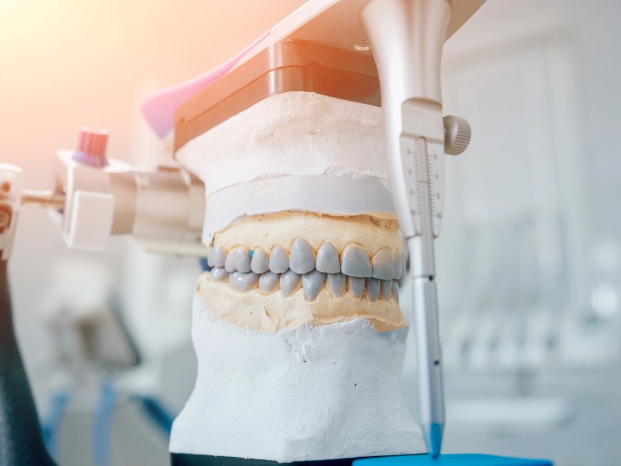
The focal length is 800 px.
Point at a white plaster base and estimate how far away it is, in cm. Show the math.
Position in the image: (296, 394)
Edge pixels: (194, 391), (399, 394)
Apparent size = √((399 - 194)² + (394 - 391)²) = 205 px
Actual size ≈ 6.3 cm
Distance = focal length × actual size / apparent size = 800 × 6.3 / 205 = 24.6 cm
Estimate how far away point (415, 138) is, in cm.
22.0
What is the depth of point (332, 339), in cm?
24.2
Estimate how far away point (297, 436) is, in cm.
23.5
